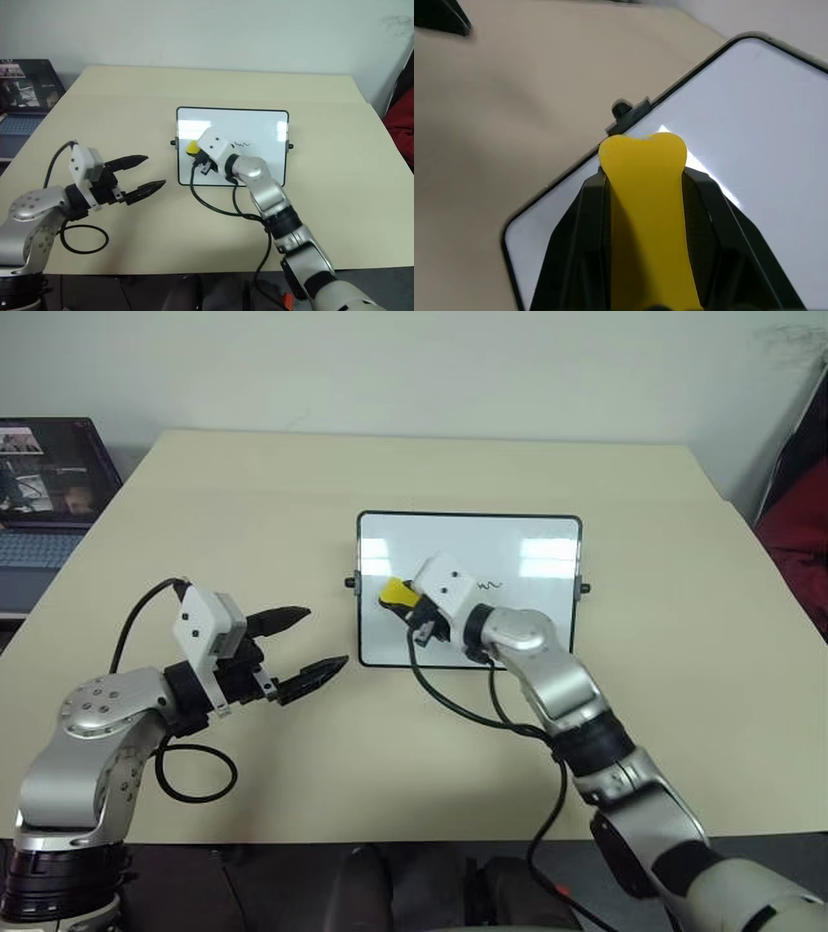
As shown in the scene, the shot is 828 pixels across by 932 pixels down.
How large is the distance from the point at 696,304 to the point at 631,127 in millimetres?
99

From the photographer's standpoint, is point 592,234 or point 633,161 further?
point 633,161

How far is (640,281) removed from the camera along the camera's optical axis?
0.085 m

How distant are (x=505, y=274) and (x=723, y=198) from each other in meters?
0.138

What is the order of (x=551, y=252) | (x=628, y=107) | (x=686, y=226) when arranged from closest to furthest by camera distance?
(x=551, y=252) < (x=686, y=226) < (x=628, y=107)

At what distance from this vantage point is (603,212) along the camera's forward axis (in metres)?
0.072

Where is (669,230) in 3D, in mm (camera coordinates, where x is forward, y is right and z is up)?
(89, 17, -26)

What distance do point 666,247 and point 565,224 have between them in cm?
3.7

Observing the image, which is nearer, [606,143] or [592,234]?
[592,234]

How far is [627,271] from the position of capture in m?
0.086

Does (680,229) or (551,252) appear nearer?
(551,252)

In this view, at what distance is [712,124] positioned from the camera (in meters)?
0.145

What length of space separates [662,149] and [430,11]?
12.7cm

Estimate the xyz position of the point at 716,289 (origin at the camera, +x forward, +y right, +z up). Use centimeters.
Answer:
(6.7, 2.5, -3.5)

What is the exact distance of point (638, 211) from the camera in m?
0.091

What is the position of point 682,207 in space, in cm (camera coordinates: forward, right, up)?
(9.2, 2.2, -1.9)

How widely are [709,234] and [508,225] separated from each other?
5.75 inches

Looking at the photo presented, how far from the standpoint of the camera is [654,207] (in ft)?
0.299

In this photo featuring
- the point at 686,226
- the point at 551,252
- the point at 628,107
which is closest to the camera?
the point at 551,252

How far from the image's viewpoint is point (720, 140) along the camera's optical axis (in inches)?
5.54

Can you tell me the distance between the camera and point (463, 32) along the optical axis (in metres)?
0.124

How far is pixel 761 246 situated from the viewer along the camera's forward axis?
63 mm

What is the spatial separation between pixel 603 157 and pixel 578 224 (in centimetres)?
3.4
